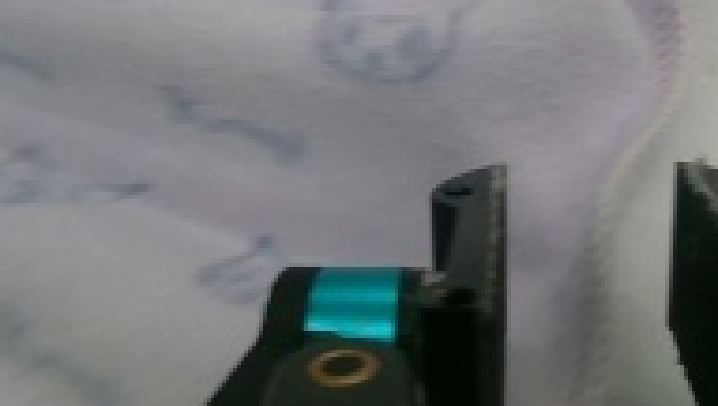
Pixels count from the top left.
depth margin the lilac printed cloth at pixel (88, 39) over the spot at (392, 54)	2.8 centimeters
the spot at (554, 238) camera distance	10.6 centimeters
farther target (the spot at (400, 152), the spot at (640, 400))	the spot at (400, 152)
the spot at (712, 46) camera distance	14.1 centimeters
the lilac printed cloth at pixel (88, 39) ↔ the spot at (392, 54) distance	6.0 centimeters
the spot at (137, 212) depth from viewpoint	13.3 centimeters
